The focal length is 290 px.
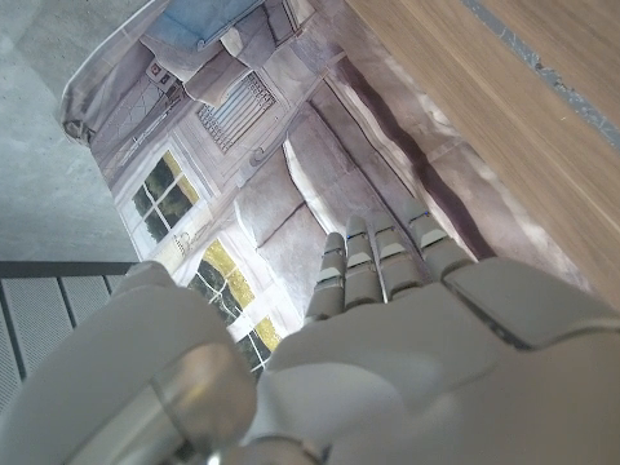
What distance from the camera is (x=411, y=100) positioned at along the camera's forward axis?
0.58m

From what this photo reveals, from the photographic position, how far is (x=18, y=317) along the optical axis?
47.93 inches

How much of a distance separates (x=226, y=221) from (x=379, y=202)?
34.1cm

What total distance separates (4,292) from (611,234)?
1807 millimetres

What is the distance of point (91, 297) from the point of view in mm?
1474

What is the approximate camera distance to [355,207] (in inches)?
21.58

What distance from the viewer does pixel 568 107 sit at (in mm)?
258

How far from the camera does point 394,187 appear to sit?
0.54m

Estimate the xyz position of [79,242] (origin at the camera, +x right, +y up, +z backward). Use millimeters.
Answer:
(-1063, -44, -1441)

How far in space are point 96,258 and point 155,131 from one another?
1050mm

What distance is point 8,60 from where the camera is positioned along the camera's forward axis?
0.83 m

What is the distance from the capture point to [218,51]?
826 mm

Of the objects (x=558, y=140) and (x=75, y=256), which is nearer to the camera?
(x=558, y=140)

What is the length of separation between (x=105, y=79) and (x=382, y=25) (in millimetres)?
867

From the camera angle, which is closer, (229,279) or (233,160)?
(229,279)

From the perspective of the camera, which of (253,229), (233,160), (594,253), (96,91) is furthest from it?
(96,91)

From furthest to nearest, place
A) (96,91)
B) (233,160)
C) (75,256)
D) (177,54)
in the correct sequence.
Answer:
(75,256)
(96,91)
(177,54)
(233,160)

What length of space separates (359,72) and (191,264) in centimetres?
55.2

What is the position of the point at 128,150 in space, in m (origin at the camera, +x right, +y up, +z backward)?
(-0.534, 0.223, -0.915)

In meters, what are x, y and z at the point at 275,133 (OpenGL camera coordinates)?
(-0.078, 0.218, -0.711)

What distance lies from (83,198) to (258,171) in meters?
1.01

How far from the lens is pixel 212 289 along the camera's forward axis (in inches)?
28.69

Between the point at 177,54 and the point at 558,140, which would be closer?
the point at 558,140
